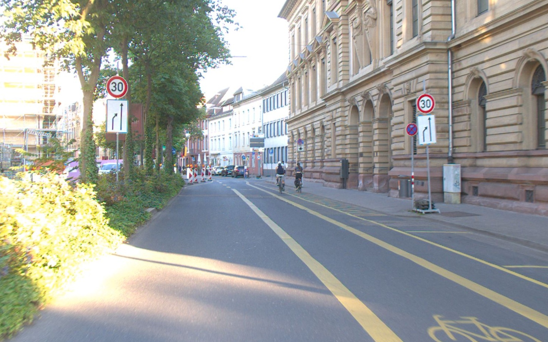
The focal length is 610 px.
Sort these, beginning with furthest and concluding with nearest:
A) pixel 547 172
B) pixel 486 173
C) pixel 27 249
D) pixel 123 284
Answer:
pixel 486 173 > pixel 547 172 > pixel 123 284 > pixel 27 249

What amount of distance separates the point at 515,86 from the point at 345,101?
1830 centimetres

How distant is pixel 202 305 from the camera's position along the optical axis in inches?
266

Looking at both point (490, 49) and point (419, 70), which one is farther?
point (419, 70)

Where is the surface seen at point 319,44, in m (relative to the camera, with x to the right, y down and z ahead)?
(3.43, -9.01, 45.32)

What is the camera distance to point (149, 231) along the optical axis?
1322cm

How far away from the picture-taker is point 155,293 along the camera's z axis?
7142 mm

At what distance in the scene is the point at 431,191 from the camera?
22.9 meters

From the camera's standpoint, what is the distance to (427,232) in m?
14.1

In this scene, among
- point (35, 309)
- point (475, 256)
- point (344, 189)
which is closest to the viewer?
point (35, 309)

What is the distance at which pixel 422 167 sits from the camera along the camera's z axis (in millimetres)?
23731

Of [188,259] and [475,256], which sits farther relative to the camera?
[475,256]

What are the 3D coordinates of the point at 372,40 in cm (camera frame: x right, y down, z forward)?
(494, -626, 3049)

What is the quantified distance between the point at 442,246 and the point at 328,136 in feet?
94.6

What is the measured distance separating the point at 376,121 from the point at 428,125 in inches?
455

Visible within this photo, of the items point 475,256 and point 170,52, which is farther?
point 170,52

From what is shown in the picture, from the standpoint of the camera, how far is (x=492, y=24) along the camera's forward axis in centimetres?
1949

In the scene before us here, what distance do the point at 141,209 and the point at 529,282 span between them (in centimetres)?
1001

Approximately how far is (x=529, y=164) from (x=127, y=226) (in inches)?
495

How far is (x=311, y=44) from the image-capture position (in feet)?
166

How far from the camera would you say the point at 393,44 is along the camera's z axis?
28.4m

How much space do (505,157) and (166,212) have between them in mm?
10763

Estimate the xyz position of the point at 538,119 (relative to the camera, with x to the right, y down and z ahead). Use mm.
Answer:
(8028, -1494, 18431)
